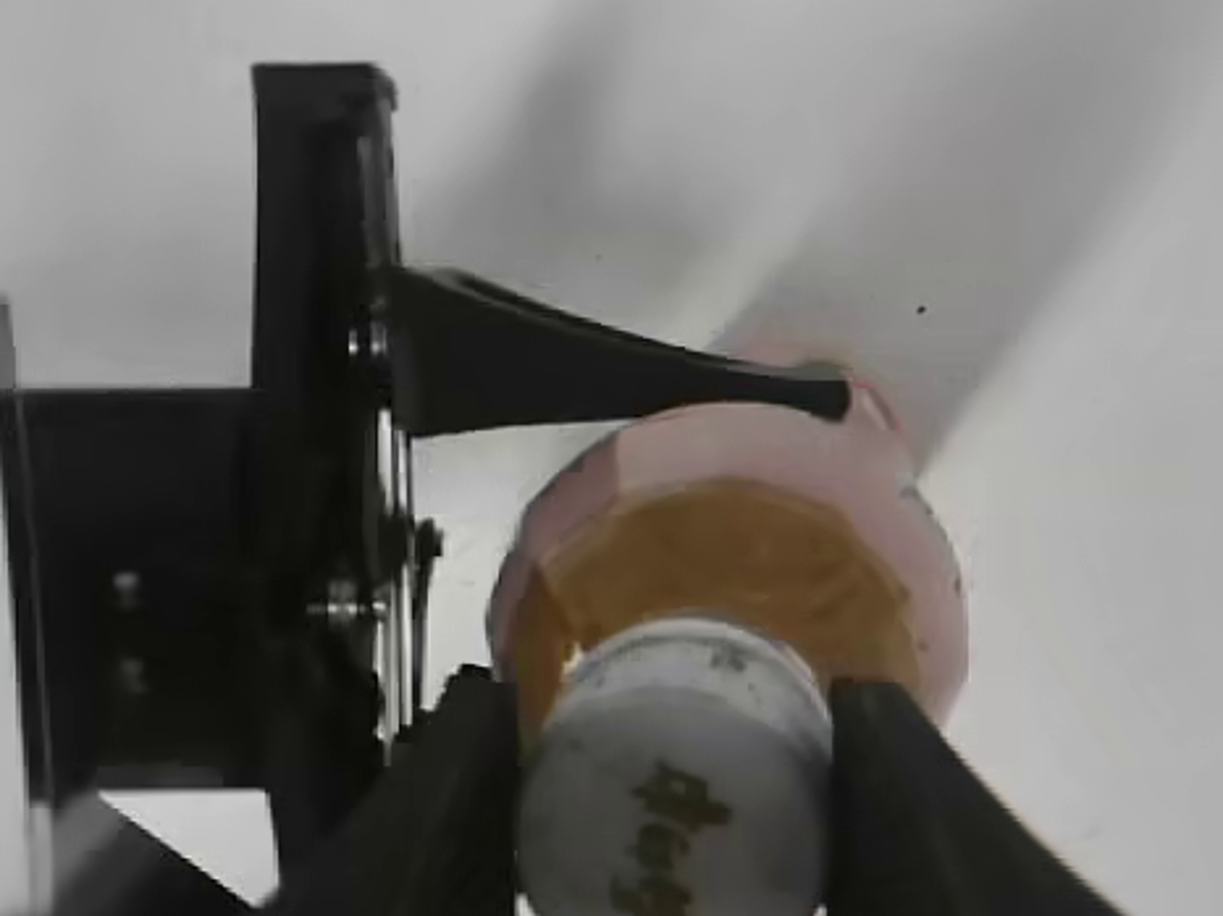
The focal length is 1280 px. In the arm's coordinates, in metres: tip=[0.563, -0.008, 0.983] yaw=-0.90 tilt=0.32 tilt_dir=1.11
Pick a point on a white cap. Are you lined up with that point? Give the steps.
White cap: pixel (670, 801)
Spot straight below the gripper: (679, 778)
Offset right in the picture ≈ 0.002 m
Offset up in the picture ≈ 0.005 m
Picture right, in the arm's axes = (cos(yaw), sin(yaw)) = (cos(-0.90), sin(-0.90)) = (0.622, -0.783)
Picture up, in the arm's axes = (-sin(yaw), cos(yaw)) = (0.783, 0.622)
Move = offset right * picture right + offset up * picture up = 0.002 * (0.622, -0.783) + 0.005 * (0.783, 0.622) = (0.005, 0.002) m
Target = tip + move = (0.563, -0.008) + (0.005, 0.002) = (0.568, -0.006) m
Length of the move = sqrt(0.005^2 + 0.002^2) = 0.005 m
Lined up (within 0.02 m)? 0.005 < 0.02, so yes
